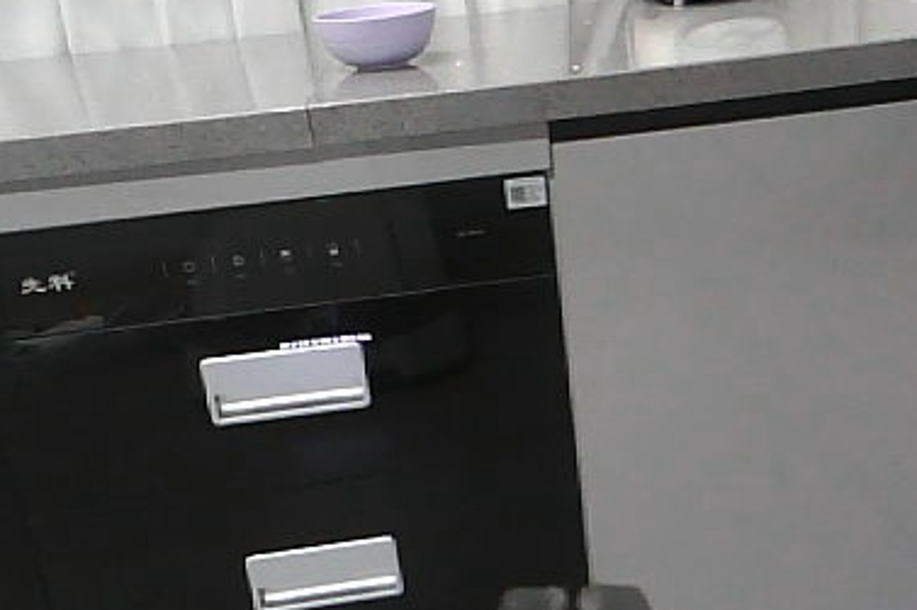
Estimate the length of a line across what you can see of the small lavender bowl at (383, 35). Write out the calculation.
Physical span ~ 11.5 cm
Edges: (324, 42), (430, 30)
Span in pixels = sqrt((430 - 324)**2 + (42 - 30)**2) = 107 px
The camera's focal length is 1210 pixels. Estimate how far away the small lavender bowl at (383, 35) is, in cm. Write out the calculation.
Depth = focal length * physical span / span in pixels = 1210 * 11.5 / 107 = 130.0 cm
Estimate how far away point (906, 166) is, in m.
1.24
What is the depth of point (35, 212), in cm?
115.6
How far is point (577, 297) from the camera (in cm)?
124.7
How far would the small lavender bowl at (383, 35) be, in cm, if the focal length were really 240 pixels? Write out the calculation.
Depth = focal length * physical span / span in pixels = 240 * 11.5 / 107 = 25.8 cm
